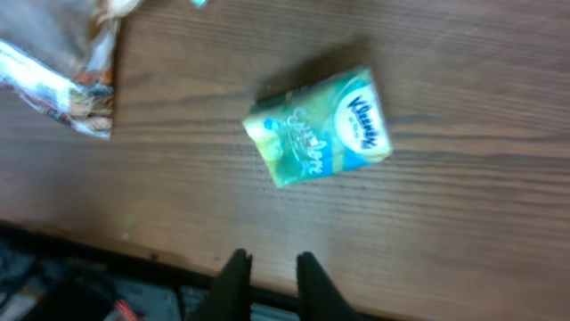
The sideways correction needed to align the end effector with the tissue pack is 19 mm to the right.
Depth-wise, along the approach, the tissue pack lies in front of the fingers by 77 mm.
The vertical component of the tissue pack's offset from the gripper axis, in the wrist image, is 15 mm up.
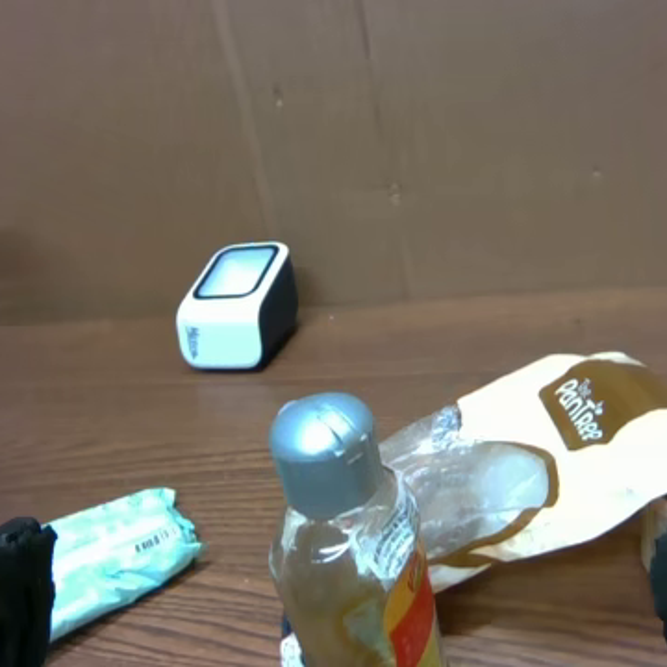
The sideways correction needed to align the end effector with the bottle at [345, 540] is 7 mm to the left.
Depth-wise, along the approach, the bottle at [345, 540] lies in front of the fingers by 63 mm.
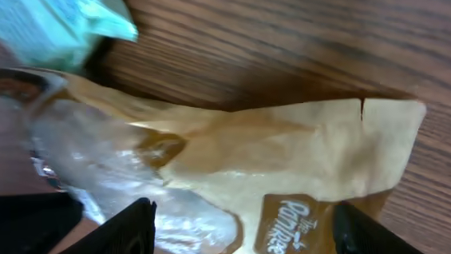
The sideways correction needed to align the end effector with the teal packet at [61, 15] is 93 mm to the left.
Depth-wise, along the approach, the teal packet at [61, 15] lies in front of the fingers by 63 mm.
